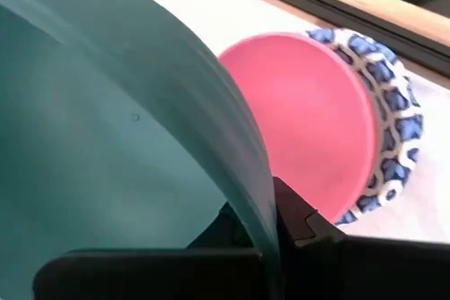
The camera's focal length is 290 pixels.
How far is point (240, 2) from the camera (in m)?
0.385
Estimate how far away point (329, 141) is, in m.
0.224
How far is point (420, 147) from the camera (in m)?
0.281
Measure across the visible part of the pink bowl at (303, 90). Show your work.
Real size ≈ 13.0 cm
Edges: (274, 34), (352, 204)
Apparent size = √((352 - 274)² + (204 - 34)²) = 187 px
